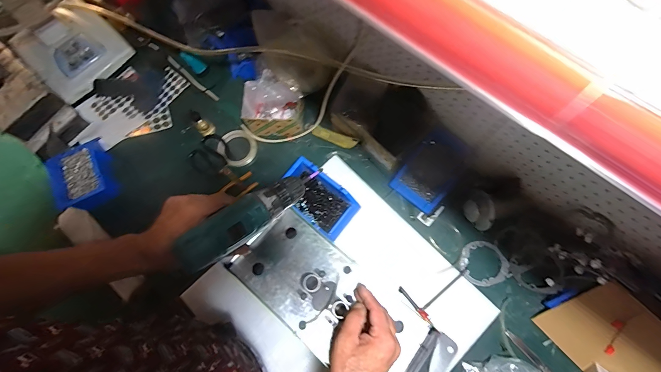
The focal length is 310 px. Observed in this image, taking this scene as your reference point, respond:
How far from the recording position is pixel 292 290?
0.480 meters

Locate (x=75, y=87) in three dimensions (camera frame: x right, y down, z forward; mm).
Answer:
(-693, -267, 836)

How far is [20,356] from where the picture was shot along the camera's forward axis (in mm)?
218

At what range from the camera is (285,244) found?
0.510m

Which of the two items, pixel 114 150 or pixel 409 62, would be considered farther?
pixel 114 150

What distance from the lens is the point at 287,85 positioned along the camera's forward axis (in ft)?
2.453

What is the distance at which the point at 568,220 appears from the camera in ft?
2.214

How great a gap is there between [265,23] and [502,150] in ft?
2.081

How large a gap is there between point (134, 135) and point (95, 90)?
0.580 feet

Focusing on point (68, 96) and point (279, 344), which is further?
point (68, 96)

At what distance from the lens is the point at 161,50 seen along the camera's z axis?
0.851 meters

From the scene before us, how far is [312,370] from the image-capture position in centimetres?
65.1

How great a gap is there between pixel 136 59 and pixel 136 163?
12.42 inches

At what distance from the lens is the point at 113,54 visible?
850 millimetres

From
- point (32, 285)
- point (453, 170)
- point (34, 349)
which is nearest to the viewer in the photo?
point (34, 349)

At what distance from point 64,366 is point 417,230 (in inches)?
26.35

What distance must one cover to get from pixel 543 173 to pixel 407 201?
28.5 centimetres

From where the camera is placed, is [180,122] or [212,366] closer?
[212,366]

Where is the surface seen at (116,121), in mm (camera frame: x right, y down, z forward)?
(-582, -174, 834)

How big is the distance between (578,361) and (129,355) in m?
0.814

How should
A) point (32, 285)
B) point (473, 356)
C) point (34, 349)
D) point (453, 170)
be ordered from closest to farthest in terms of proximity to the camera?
point (34, 349)
point (32, 285)
point (473, 356)
point (453, 170)

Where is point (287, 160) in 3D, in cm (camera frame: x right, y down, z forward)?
(-11.5, -6.8, 81.3)

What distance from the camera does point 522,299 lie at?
2.282 ft
